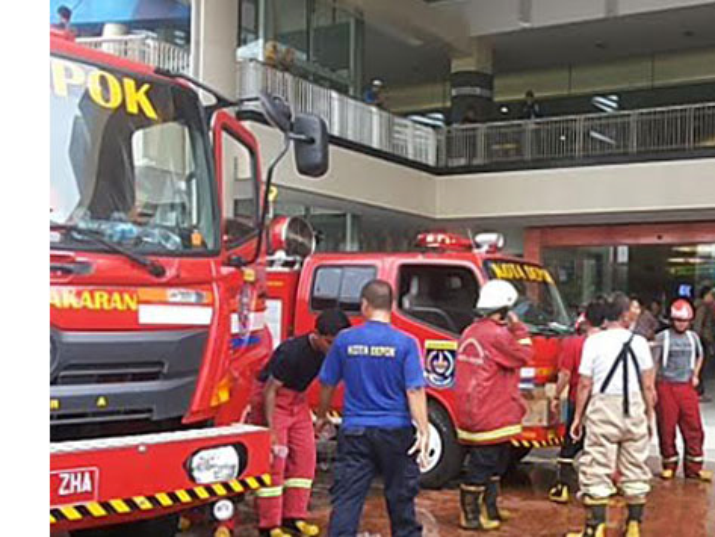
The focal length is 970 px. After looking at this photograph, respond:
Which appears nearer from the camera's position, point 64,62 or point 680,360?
point 64,62

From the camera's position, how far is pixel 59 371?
12.5ft

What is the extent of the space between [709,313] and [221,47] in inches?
305

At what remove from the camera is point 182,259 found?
4.26 meters

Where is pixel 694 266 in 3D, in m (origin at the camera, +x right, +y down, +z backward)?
(5.52, -0.02, -15.60)

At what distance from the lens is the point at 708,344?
40.8 feet

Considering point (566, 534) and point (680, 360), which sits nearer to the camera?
point (566, 534)

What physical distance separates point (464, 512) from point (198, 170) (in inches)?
119

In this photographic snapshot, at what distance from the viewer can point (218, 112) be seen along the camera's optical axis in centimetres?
468

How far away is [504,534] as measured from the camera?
614cm

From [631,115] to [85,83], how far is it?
1292 centimetres

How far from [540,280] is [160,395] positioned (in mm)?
4819

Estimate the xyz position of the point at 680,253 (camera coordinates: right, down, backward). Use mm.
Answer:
(5351, -250, -15764)

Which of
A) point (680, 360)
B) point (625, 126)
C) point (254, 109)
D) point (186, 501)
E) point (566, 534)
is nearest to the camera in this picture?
point (186, 501)

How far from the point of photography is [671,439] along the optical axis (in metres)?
7.96

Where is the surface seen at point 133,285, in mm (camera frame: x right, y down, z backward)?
(-914, 68, -4009)

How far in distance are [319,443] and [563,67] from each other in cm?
1299

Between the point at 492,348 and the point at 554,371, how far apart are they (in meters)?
1.60

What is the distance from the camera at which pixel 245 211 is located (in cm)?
497

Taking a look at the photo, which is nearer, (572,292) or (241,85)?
(241,85)

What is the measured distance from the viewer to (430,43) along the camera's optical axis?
56.2 ft

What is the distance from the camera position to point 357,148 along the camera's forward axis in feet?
45.1

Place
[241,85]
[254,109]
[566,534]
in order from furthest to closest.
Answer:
[241,85] > [566,534] > [254,109]
